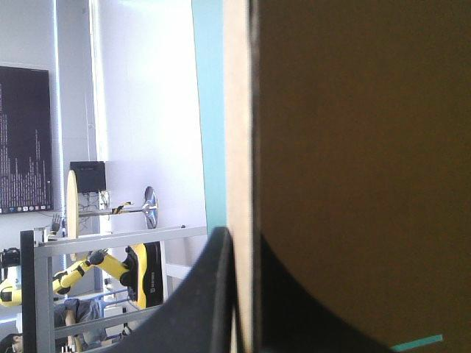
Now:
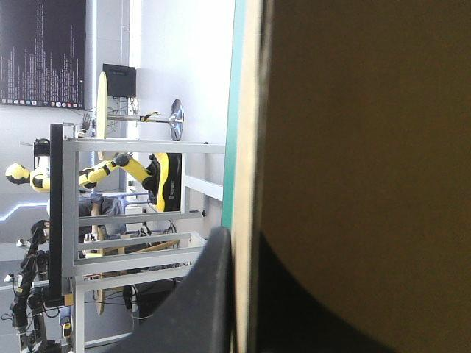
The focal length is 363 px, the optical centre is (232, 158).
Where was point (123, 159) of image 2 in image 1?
[97, 256]
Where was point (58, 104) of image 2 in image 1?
[25, 208]
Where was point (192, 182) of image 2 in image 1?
[173, 270]
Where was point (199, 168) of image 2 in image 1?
[179, 254]
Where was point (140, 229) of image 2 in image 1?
[122, 332]
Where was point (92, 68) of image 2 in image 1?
[59, 167]
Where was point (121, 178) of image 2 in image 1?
[97, 277]
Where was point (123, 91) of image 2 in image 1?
[92, 186]
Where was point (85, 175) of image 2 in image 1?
[58, 280]
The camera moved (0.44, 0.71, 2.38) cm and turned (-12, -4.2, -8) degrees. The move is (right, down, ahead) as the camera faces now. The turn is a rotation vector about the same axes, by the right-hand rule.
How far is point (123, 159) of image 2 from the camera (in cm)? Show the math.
Same point in image 1: (97, 256)
Lens distortion: small
With the camera's turn undone = (97, 256) rotated by (12, 4.2, 8) degrees = (123, 160)
Disparity in y = 160 - 159 = 1 px, too small to triangulate
Depth by eye: about 268.4 cm
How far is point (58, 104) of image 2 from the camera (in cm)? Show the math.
Same point in image 1: (25, 208)
Lens distortion: small
With the camera's turn undone = (25, 208) rotated by (12, 4.2, 8) degrees = (59, 105)
Disparity in x = 59 - 58 = 1 px, too small to triangulate
Depth by eye: about 421.1 cm
